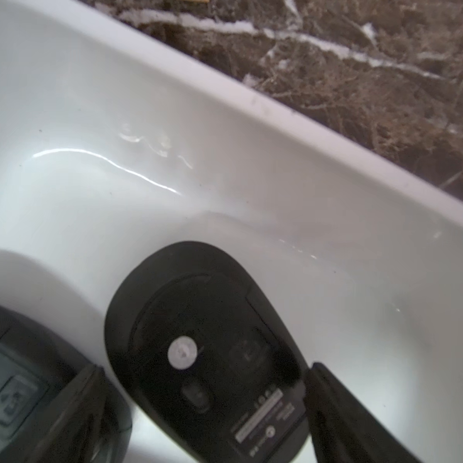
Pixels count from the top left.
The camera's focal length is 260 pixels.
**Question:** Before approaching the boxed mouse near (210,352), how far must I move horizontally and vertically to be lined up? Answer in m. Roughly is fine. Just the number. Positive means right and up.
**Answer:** (0.00, 0.01)

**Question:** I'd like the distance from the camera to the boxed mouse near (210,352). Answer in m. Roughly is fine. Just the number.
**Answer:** 0.09

